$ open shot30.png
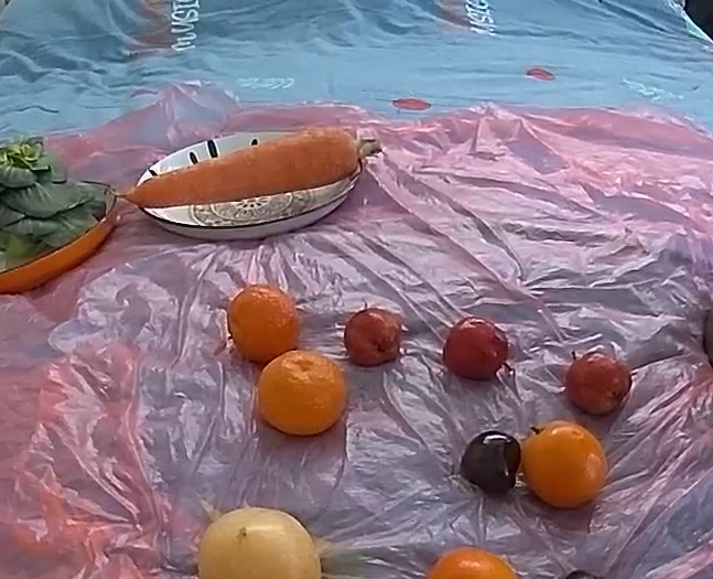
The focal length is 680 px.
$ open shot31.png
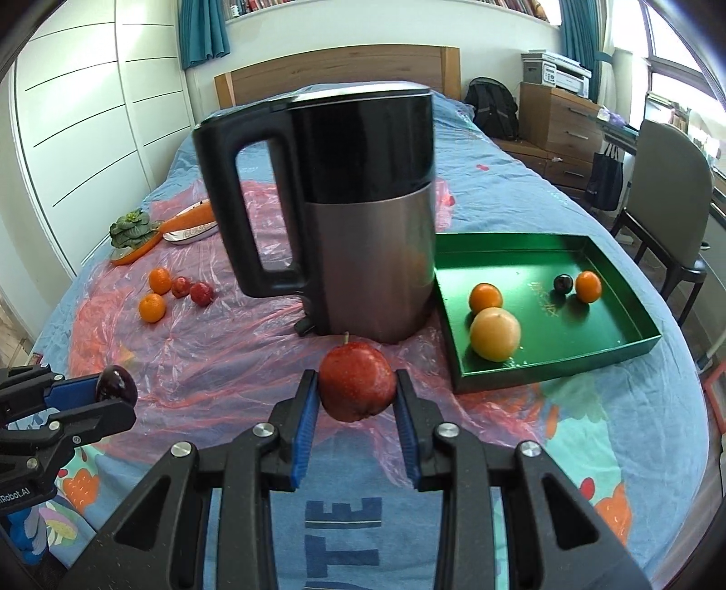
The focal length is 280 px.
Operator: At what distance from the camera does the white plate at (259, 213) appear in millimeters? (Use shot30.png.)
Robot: approximately 541 millimeters
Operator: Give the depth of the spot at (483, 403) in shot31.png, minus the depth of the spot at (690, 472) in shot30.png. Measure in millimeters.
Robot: -84 millimeters
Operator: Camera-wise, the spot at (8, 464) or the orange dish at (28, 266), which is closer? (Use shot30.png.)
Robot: the spot at (8, 464)
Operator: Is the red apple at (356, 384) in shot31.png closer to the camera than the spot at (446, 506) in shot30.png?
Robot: yep
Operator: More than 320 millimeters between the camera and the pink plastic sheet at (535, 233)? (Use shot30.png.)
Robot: yep
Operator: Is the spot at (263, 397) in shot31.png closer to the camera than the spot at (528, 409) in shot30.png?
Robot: yep
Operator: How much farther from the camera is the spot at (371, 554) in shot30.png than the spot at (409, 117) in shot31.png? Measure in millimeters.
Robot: 123 millimeters
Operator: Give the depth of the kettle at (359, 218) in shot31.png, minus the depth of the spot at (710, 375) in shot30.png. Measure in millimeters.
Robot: -174 millimeters
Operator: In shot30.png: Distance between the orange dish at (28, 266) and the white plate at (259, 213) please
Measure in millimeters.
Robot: approximately 186 millimeters
